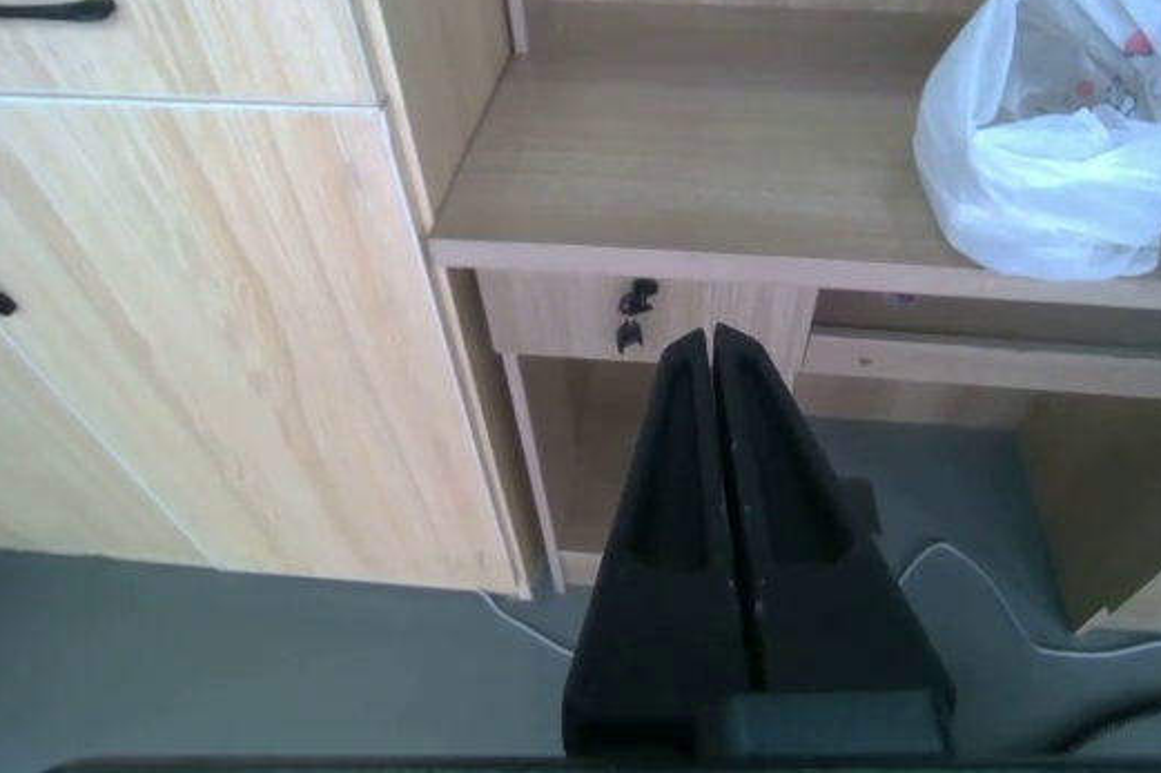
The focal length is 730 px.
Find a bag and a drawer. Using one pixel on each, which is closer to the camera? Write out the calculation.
Bag: at (1106, 123), depth ≈ 48.6 cm
Drawer: at (555, 317), depth ≈ 60.8 cm
Depths: 48.6 < 60.8
Closer to the camera: bag
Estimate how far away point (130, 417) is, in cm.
72.1
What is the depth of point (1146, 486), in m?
0.854
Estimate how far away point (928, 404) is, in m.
1.166
